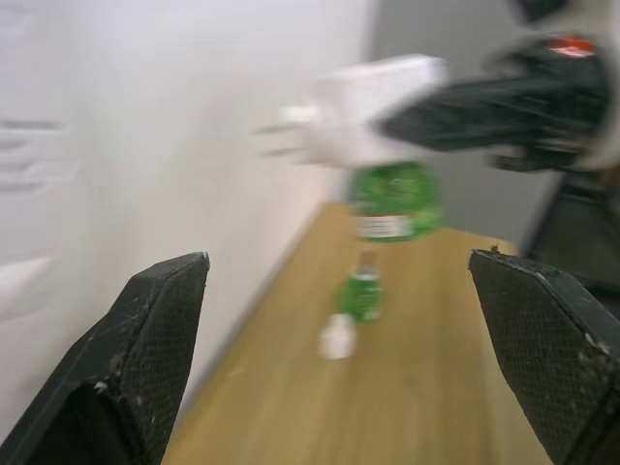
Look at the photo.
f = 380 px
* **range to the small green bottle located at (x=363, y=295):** 15.0 inches
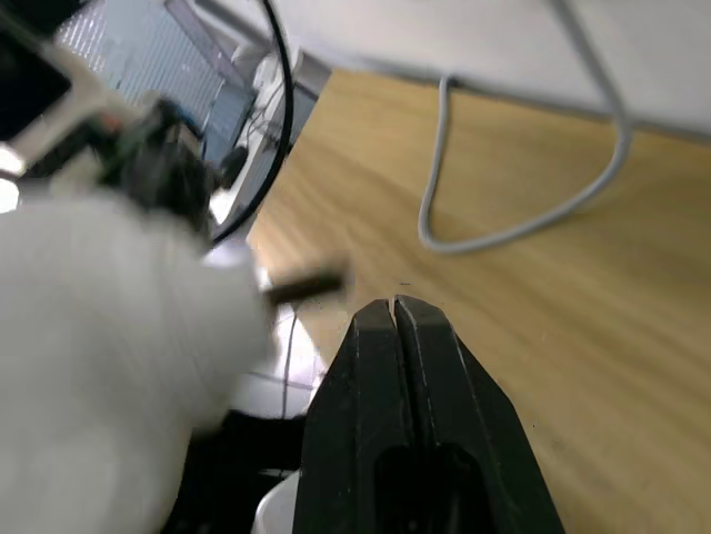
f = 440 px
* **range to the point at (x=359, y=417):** 2.4 inches
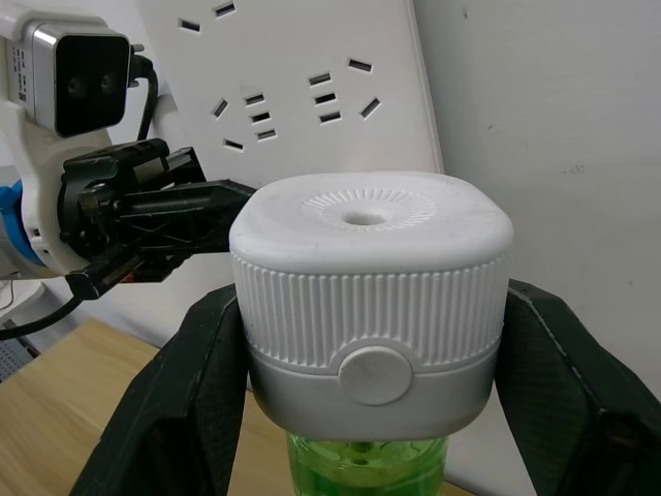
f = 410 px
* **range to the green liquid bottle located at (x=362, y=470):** 3.4 inches
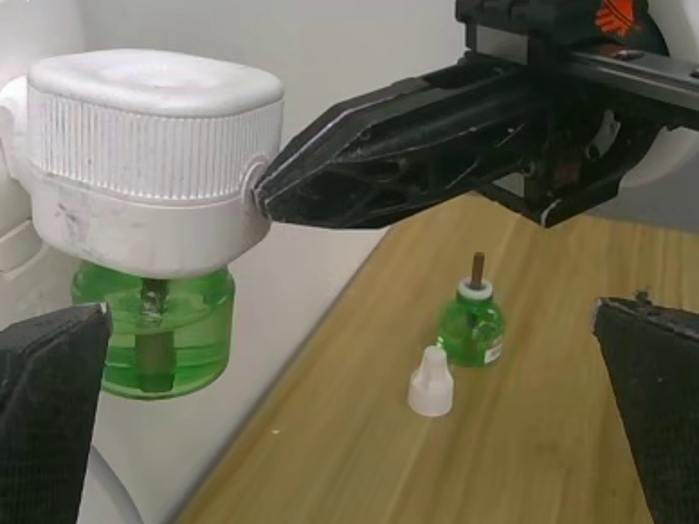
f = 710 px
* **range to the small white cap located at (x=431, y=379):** 16.9 inches
